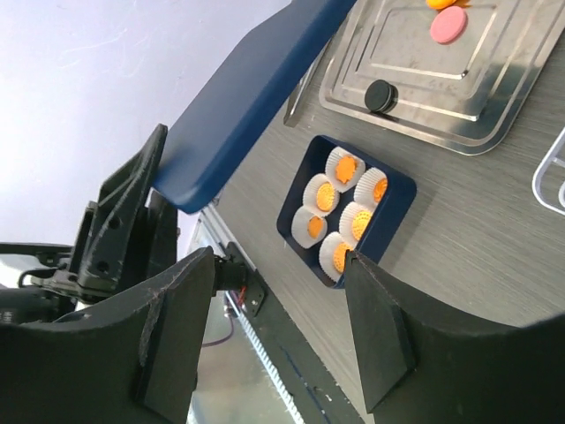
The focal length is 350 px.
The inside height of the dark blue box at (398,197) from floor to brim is 48 millimetres.
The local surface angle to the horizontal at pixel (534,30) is 0°.
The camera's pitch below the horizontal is 36°.
